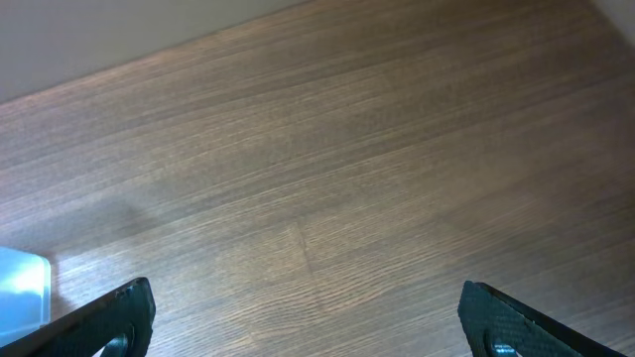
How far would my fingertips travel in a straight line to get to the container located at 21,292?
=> Roughly 35.7 cm
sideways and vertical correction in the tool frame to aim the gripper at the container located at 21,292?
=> Left: 28.0 cm, down: 15.4 cm
